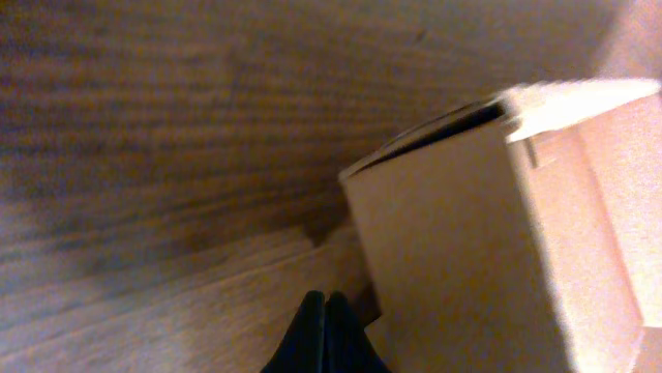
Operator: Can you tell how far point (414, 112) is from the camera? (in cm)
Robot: The depth is 11.5 cm.
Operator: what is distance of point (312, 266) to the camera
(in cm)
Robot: Approximately 11.6 cm.
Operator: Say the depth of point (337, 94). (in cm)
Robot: Point (337, 94) sits about 8.8 cm away.
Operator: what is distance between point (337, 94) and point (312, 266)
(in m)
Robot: Straight line: 0.060 m.
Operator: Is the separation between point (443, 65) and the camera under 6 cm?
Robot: No
